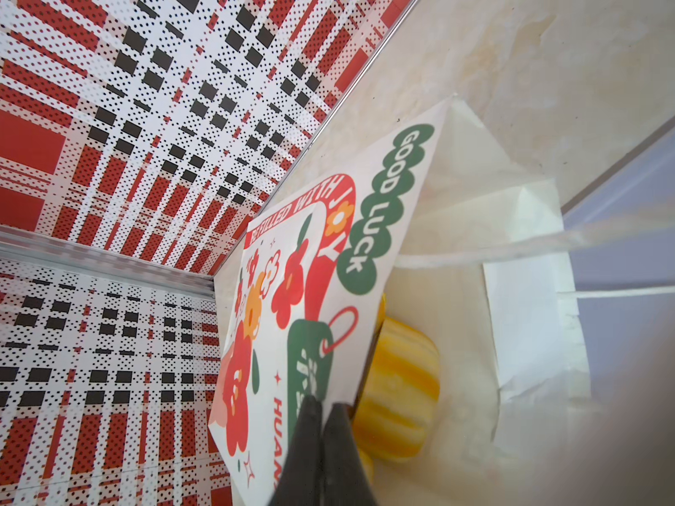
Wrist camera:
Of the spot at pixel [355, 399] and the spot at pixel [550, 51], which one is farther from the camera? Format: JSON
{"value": "spot at pixel [550, 51]"}
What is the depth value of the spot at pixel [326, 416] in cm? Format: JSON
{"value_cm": 8.4}
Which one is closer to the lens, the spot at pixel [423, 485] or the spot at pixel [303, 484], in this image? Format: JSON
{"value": "spot at pixel [303, 484]"}
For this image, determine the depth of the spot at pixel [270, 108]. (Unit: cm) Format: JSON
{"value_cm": 48.8}
